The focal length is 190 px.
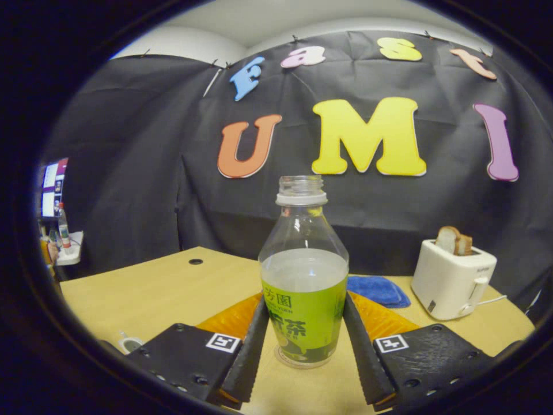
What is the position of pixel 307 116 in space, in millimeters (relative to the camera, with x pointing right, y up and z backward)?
(98, 378, -595)

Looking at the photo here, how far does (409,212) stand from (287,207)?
0.45m

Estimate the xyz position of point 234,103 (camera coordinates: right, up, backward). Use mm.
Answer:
(-263, 642, -851)

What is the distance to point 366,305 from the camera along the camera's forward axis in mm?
102

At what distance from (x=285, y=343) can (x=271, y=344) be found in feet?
0.54

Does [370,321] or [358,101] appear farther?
[358,101]

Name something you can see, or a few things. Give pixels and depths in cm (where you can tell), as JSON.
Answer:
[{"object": "teapot", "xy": [129, 344]}, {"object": "white toaster", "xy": [452, 280], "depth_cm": 19.2}, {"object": "water bottle", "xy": [304, 270]}]

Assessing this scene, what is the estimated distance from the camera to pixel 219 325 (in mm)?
86

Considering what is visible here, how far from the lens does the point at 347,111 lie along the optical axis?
509mm

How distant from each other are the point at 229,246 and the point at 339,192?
0.53 m

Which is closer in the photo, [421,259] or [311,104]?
[421,259]

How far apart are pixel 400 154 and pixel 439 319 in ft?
1.63

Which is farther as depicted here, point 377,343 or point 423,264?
point 423,264

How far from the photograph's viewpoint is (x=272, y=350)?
20.8cm

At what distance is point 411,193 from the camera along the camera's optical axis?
405mm

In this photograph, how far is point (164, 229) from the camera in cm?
98.1

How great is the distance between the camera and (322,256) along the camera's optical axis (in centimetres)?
10.6

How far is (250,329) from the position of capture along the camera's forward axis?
8.5cm
